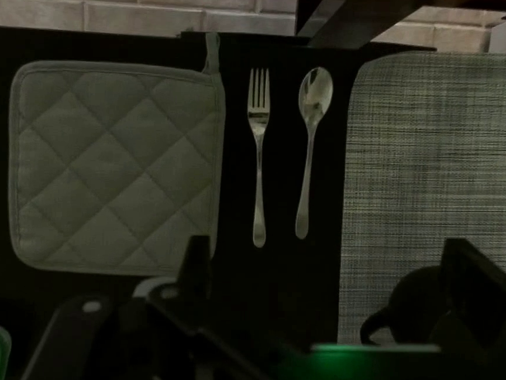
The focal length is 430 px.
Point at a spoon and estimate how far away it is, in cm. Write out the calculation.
Location: (317, 86)
Endpoints: (295, 233), (319, 67)
Apparent size = √((319 − 295)² + (233 − 67)²) = 168 px
Real size ≈ 16.9 cm
Distance = focal length × real size ÷ apparent size = 430 × 16.9 ÷ 168 = 43.3 cm
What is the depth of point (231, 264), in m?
0.460
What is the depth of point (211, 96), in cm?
42.4
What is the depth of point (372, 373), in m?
0.088
